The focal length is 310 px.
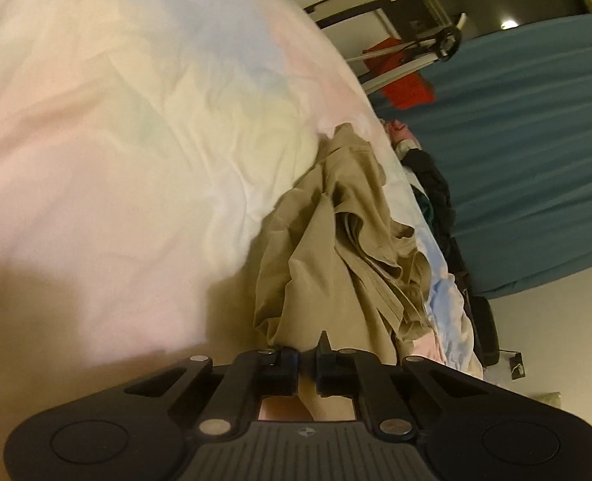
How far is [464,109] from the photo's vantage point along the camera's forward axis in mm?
1441

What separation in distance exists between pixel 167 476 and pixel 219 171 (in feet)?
0.654

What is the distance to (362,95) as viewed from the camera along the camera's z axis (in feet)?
2.136

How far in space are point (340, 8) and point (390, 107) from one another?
671 mm

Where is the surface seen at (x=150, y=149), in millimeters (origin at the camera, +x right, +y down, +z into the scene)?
(-87, -55, 165)

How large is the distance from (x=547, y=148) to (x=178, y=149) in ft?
6.607

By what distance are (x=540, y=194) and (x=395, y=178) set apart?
155.0cm

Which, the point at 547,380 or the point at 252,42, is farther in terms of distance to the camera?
the point at 547,380

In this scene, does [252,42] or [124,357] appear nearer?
[124,357]

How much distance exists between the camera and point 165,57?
0.188 metres

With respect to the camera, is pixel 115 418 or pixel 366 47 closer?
pixel 115 418

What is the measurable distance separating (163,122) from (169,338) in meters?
0.133

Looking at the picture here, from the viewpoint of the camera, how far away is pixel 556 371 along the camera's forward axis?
1.232 metres

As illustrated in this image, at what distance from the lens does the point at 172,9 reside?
20.6 centimetres

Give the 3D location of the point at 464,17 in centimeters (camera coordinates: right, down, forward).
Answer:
(64.7, -89.6, 84.2)

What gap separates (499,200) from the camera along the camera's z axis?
1.628 meters

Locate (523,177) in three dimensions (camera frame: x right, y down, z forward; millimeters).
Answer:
(1381, -415, 1492)

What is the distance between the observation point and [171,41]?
0.647 feet

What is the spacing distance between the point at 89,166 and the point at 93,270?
0.173 feet

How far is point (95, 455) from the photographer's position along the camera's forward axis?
0.041 meters

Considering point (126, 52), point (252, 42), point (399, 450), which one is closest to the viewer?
point (399, 450)

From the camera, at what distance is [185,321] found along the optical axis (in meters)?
0.156

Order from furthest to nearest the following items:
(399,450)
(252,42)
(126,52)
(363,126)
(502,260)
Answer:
(502,260)
(363,126)
(252,42)
(126,52)
(399,450)
